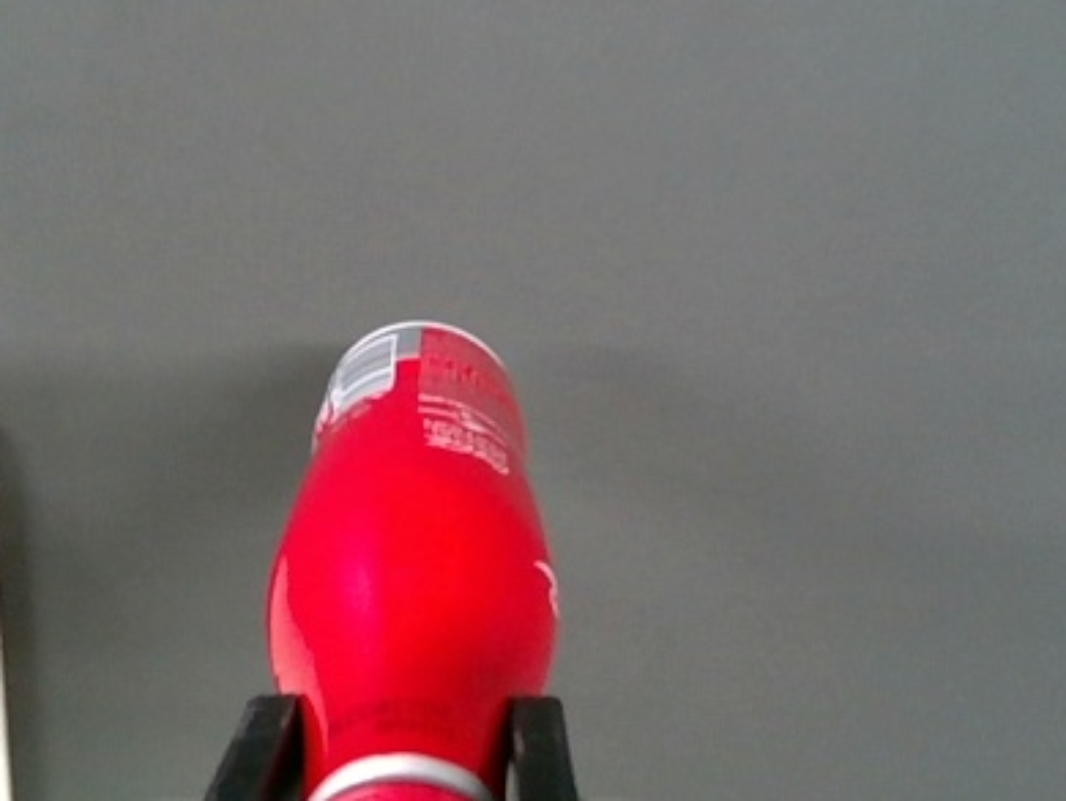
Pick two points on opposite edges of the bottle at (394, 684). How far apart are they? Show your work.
True span ≈ 4.1 cm
Edge pixels: (280, 684), (542, 684)
Span in pixels = 542 − 280 = 262 px
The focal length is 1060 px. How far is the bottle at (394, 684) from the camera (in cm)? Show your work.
Distance = focal length × true span ÷ span in pixels = 1060 × 4.1 ÷ 262 = 16.6 cm
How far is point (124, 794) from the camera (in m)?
0.422
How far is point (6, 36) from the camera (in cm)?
33.4
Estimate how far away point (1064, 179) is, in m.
0.385
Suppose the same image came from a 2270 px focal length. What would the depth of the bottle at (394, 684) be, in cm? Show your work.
Distance = focal length × true span ÷ span in pixels = 2270 × 4.1 ÷ 262 = 35.5 cm
